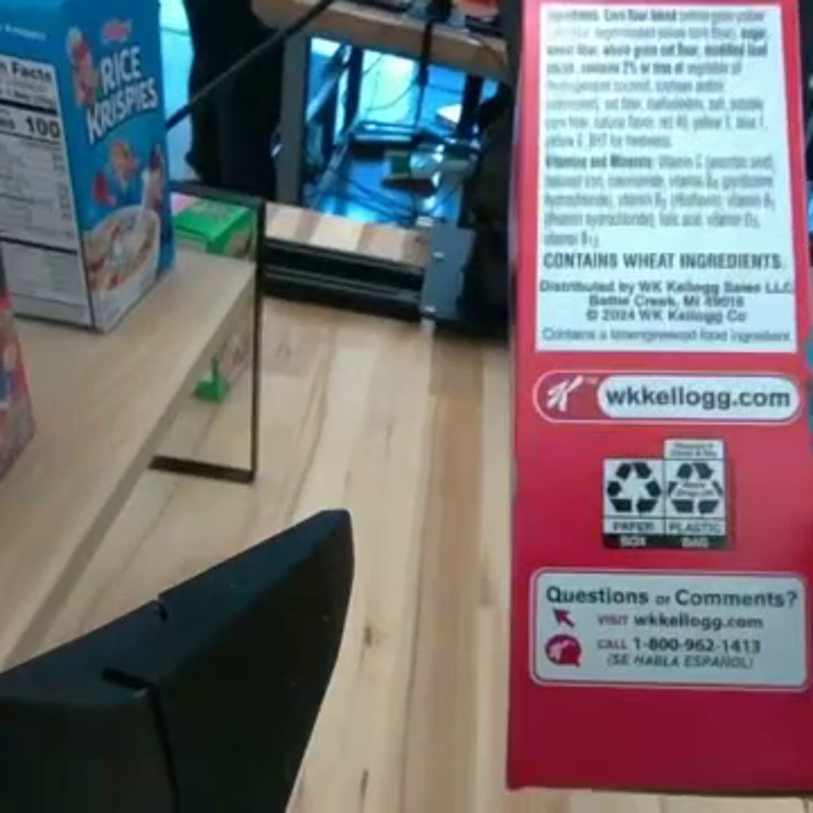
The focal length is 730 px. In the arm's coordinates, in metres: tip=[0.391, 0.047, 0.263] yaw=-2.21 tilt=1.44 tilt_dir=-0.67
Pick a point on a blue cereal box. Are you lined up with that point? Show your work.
Blue cereal box: at (62, 55)
Going straight down, the gripper lands at: (576, 540)
Error right in the picture ≈ -0.160 m
Error up in the picture ≈ 0.167 m
Picture right, in the arm's axes = (cos(yaw), sin(yaw)) = (cos(-2.21), sin(-2.21)) = (-0.597, -0.803)
Picture up, in the arm's axes = (-sin(yaw), cos(yaw)) = (0.803, -0.597)
Move = error right × picture right + error up × picture up = -0.160 × (-0.597, -0.803) + 0.167 × (0.803, -0.597) = (0.230, 0.029) m
Goal = tip + move = (0.391, 0.047) + (0.230, 0.029) = (0.621, 0.076) m
Length of the move = √(0.230² + 0.029²) = 0.232 m
Lined up (within 0.02 m)? 0.232 ≥ 0.02, so no
